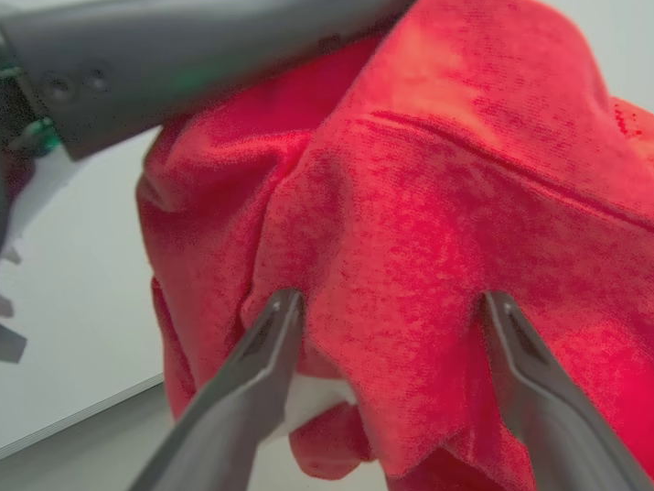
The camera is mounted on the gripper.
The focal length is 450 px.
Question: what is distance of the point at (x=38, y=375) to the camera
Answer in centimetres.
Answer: ~60.5 centimetres

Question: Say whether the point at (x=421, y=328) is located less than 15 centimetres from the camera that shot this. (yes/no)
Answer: Yes

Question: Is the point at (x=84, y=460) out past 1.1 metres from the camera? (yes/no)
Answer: No

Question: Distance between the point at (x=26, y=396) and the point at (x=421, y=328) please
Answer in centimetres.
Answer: ~67.2 centimetres

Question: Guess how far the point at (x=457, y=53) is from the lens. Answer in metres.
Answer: ~0.097 metres

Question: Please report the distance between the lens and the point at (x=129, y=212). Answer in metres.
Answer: ~0.595 metres

